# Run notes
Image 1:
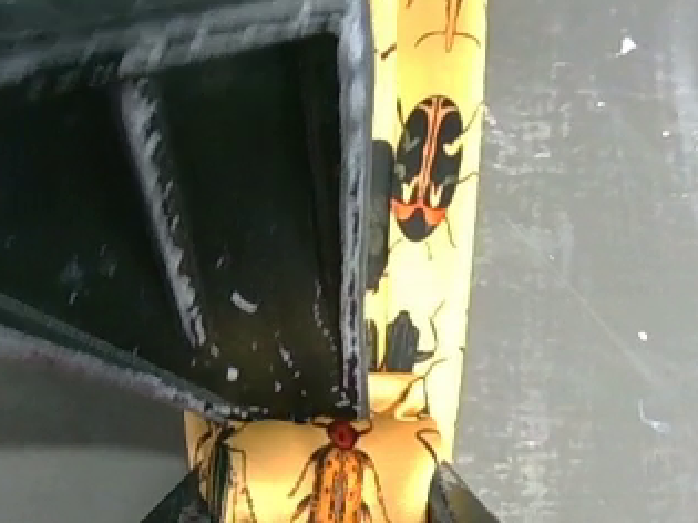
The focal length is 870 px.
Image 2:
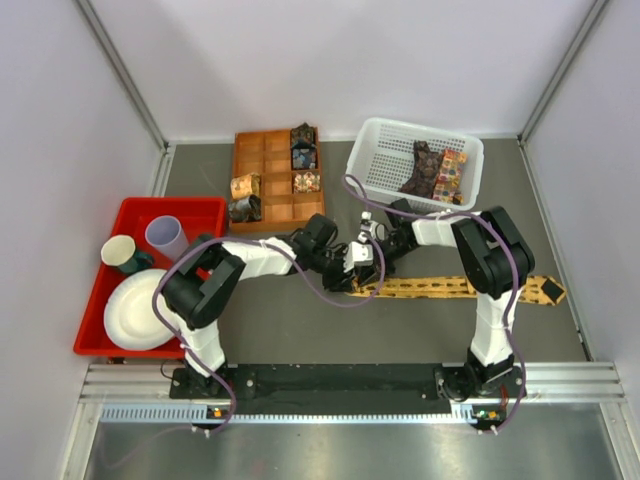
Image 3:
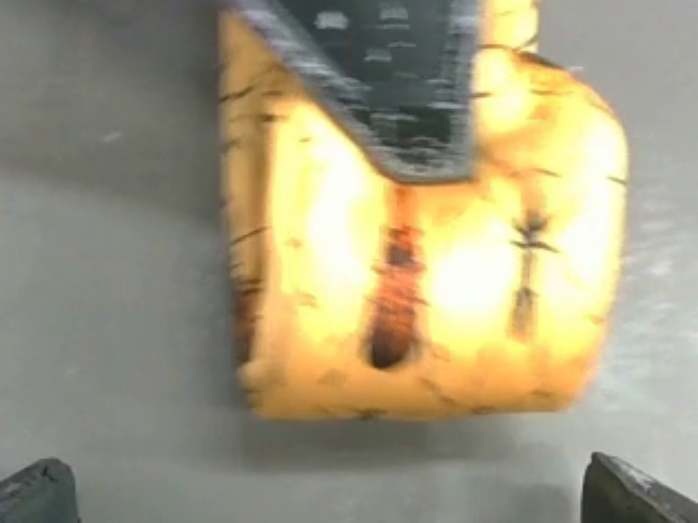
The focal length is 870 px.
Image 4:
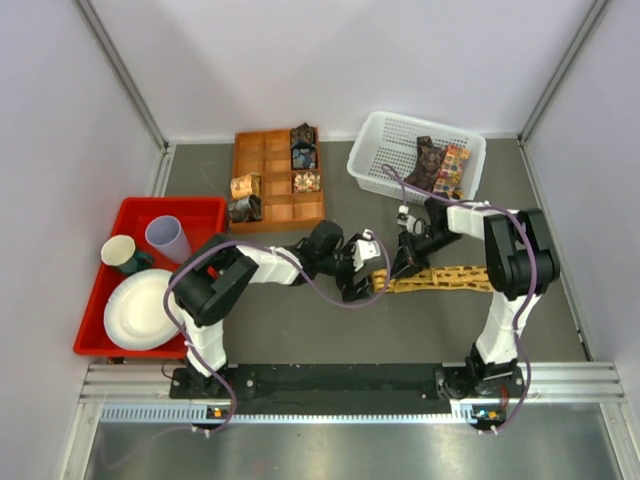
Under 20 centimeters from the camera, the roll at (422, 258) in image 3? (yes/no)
yes
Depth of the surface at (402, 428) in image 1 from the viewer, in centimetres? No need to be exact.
13 centimeters
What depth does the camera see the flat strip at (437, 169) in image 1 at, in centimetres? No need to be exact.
16 centimeters
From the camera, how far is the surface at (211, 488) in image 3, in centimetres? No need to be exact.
15 centimeters
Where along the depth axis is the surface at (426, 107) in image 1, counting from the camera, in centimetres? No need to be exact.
16 centimeters
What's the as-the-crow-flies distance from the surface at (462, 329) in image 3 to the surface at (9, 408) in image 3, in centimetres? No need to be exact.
8 centimeters
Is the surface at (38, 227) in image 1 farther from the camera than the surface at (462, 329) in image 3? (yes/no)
no
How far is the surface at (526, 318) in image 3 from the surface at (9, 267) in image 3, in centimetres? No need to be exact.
9 centimeters
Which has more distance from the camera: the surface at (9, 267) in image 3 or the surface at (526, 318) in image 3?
the surface at (9, 267) in image 3
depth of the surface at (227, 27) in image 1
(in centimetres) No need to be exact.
8 centimeters
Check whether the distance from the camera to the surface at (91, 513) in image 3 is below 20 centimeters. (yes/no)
yes
